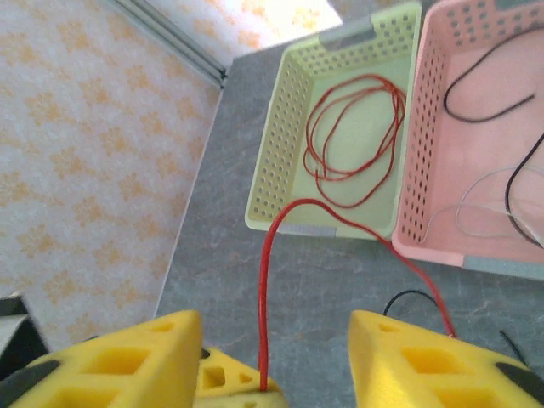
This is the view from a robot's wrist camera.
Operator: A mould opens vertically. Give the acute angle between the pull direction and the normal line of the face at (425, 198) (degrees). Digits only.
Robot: 83
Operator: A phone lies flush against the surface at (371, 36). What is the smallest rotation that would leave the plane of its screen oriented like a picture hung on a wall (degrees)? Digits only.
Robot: 5
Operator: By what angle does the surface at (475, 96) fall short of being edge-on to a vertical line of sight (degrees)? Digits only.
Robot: 89
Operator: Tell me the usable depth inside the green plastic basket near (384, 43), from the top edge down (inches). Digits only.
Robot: 3.2
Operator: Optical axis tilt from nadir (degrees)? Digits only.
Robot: 43
